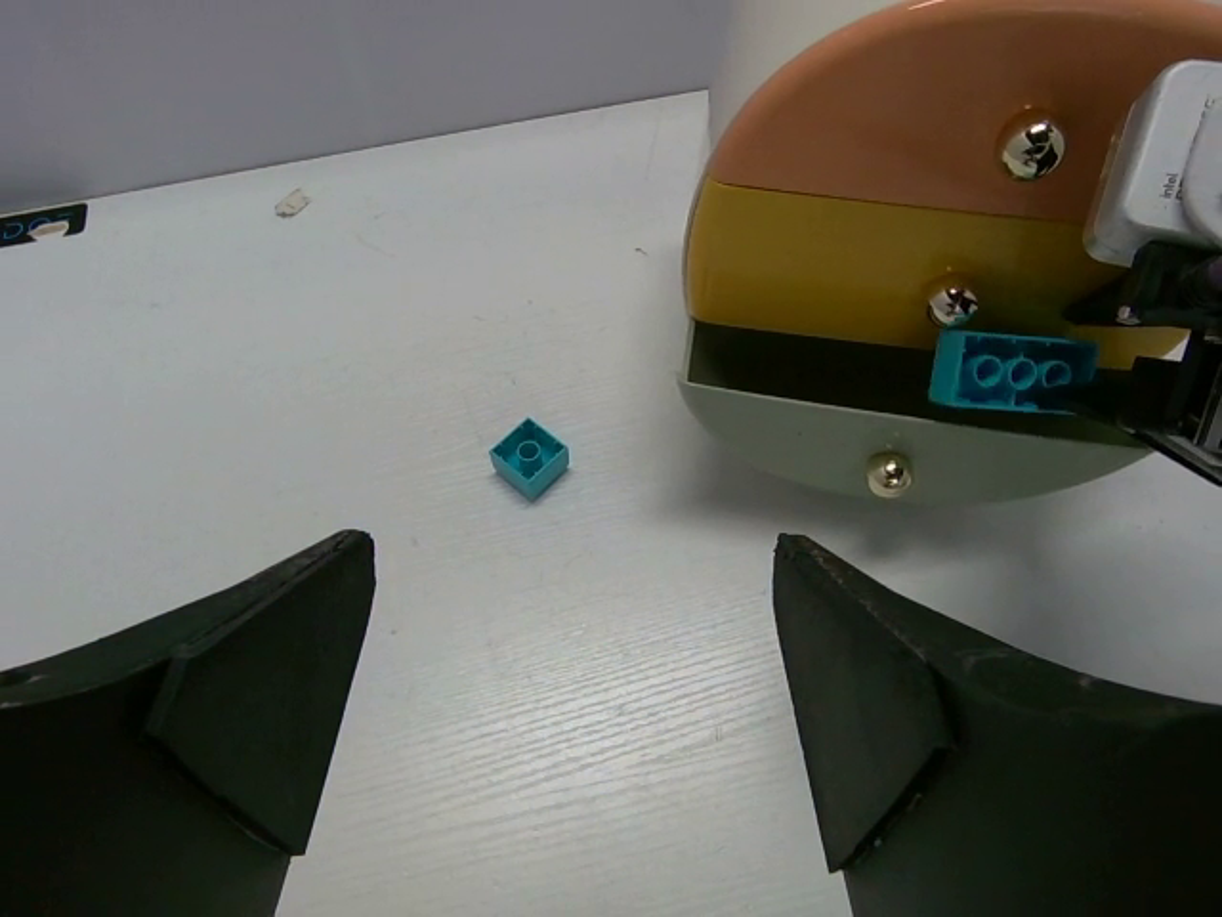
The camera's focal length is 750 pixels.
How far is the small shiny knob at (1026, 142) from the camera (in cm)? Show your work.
True size ≈ 2.2 cm
Opposite edges: (1010, 126), (1053, 169)
Size in pixels = √((1053 − 1010)² + (169 − 126)²) = 61 px
Distance from the camera = focal length × true size ÷ size in pixels = 750 × 2.2 ÷ 61 = 27.0 cm
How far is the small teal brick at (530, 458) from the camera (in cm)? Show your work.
True size ≈ 3.8 cm
Opposite edges: (508, 435), (555, 483)
Size in pixels = √((555 − 508)² + (483 − 435)²) = 67 px
Distance from the camera = focal length × true size ÷ size in pixels = 750 × 3.8 ÷ 67 = 42.5 cm
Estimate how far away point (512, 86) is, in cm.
58.5
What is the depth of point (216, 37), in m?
0.502
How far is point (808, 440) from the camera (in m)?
0.364
